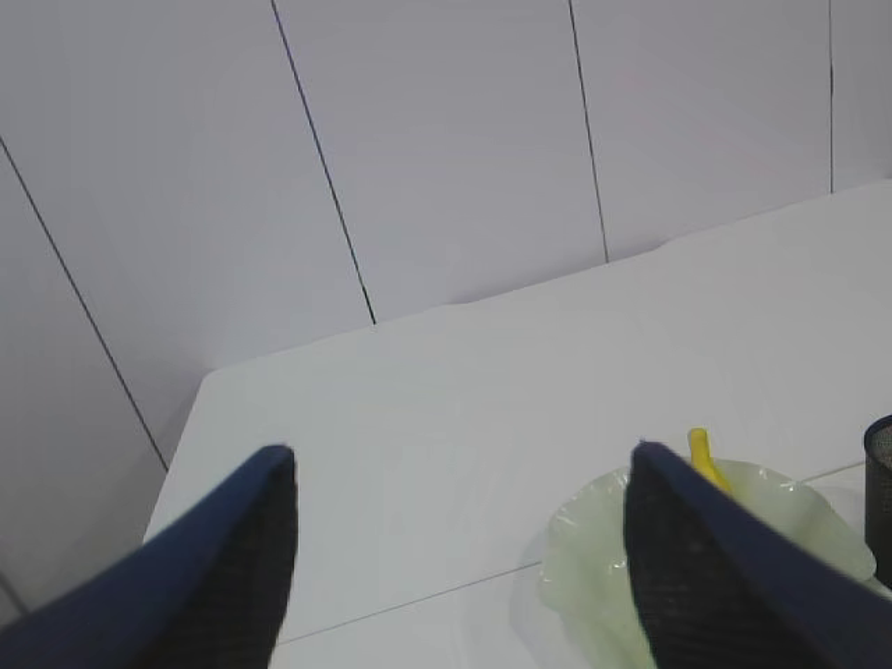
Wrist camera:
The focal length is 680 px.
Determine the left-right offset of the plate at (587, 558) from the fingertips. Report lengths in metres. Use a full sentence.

The TCP must translate sideways to align with the plate at (587, 558), by 0.102 m right.

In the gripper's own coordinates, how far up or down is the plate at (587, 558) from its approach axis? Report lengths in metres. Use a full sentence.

In the gripper's own frame, the vertical correction needed to align with the plate at (587, 558) is 0.288 m down.

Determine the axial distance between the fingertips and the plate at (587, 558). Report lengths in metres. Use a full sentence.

The plate at (587, 558) lies ahead of the gripper tips, along the gripper axis, by 0.319 m.

